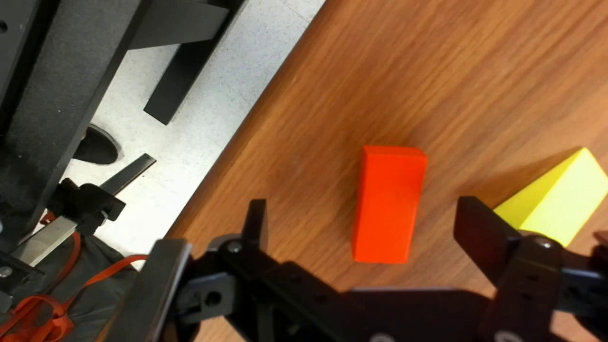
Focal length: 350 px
Check which of the counter at (x=304, y=156) and the spot at pixel (x=45, y=62) is farther from the camera. -> spot at pixel (x=45, y=62)
Check which of the orange-red block at (x=391, y=208) and the spot at pixel (x=441, y=327) is farther from the camera. -> orange-red block at (x=391, y=208)
Check which of the spot at pixel (x=393, y=203) and the spot at pixel (x=36, y=95) is farther from the camera. -> spot at pixel (x=36, y=95)
Looking at this photo, what's the depth of the yellow wedge at (x=560, y=204) in mm? Digits only. -> 170
The spot at pixel (x=435, y=202) is how far from the camera in mm? Digits only. -> 190
